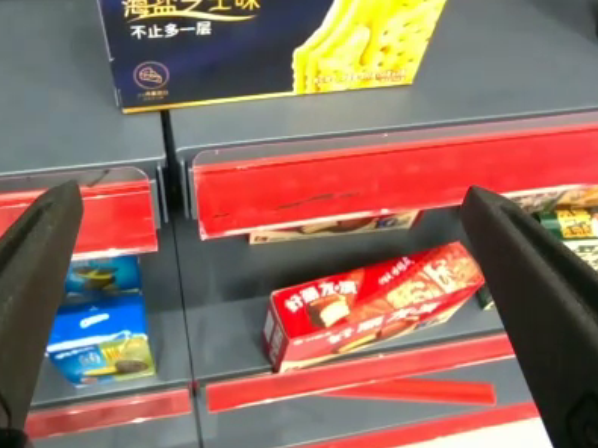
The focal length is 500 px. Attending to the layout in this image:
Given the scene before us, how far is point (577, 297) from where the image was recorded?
9.4cm

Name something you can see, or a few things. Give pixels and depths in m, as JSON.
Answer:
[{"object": "red box", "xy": [379, 298], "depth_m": 0.521}]

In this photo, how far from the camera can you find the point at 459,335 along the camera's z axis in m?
0.626

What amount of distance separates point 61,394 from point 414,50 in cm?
48.4

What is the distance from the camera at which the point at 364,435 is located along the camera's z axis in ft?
2.752

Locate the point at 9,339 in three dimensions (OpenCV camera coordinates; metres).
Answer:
(-0.048, 0.019, 0.077)

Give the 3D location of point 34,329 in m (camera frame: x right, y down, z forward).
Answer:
(-0.050, 0.020, 0.087)

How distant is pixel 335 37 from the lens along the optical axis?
0.226 m

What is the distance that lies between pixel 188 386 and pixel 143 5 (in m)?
0.454

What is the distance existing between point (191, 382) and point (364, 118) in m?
0.407

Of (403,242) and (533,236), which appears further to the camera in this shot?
(403,242)

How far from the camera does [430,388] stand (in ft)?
2.963

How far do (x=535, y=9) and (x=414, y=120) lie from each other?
137mm

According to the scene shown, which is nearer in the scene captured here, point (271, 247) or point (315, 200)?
point (315, 200)

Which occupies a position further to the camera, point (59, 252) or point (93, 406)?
point (93, 406)

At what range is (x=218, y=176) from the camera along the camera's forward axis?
8.86 inches

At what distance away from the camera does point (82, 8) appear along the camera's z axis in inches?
10.57

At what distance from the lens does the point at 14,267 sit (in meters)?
0.084
